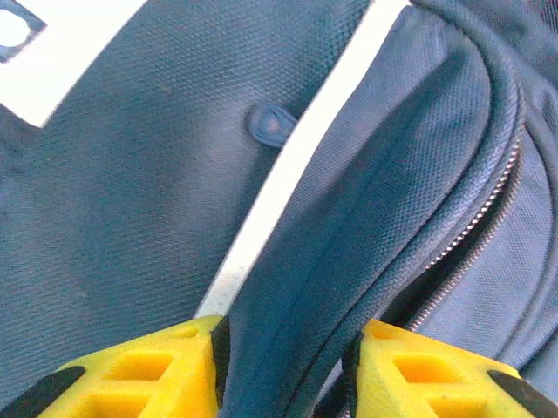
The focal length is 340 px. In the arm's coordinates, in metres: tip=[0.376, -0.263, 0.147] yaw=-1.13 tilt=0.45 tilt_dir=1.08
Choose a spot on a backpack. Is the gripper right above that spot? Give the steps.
Backpack: pixel (413, 225)
Where the gripper would land: (283, 333)
Offset right in the image ≈ 0.031 m
Offset up in the image ≈ 0.032 m
Image right, in the arm's axes = (cos(yaw), sin(yaw)) = (cos(-1.13), sin(-1.13)) = (0.427, -0.904)
Image up, in the arm's axes = (-sin(yaw), cos(yaw)) = (0.904, 0.427)
Move = offset right · image right + offset up · image up = 0.031 · (0.427, -0.904) + 0.032 · (0.904, 0.427) = (0.042, -0.014) m
New position = tip + move = (0.376, -0.263) + (0.042, -0.014) = (0.418, -0.277) m
Distance to move = √(0.042² + (-0.014)²) = 0.044 m
Lined up (within 0.02 m)? 0.044 ≥ 0.02, so no
